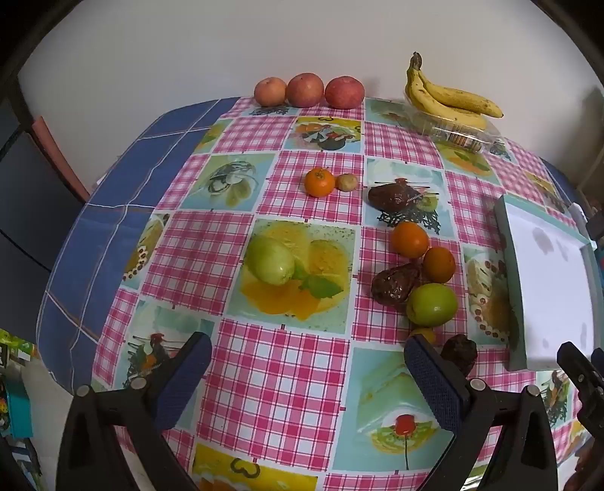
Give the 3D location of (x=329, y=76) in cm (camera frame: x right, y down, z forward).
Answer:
(5.4, -42.2, 39.0)

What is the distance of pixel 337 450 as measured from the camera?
148 mm

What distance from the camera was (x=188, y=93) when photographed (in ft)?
1.483

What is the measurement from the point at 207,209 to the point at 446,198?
1.049 feet

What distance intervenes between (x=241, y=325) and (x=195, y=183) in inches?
9.08

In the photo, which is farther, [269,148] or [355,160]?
[269,148]

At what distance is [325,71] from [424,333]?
0.533 metres

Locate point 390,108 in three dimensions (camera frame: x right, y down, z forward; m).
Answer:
(0.181, -0.333, 0.387)

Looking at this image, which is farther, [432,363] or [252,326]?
[252,326]

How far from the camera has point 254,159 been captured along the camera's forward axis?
0.316 metres

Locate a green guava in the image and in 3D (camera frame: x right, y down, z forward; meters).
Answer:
(270, 261), at (-0.031, -0.004, 0.202)

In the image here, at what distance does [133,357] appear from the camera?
0.631 ft

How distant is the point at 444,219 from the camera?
9.87 inches

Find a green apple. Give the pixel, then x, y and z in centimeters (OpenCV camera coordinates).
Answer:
(432, 304), at (10.8, 3.3, 17.4)

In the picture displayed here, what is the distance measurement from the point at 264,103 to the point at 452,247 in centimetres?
44.3

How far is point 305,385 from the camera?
17.9cm

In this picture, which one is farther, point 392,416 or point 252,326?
point 252,326

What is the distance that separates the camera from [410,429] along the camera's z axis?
15.1 cm

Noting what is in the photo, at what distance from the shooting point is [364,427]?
157mm
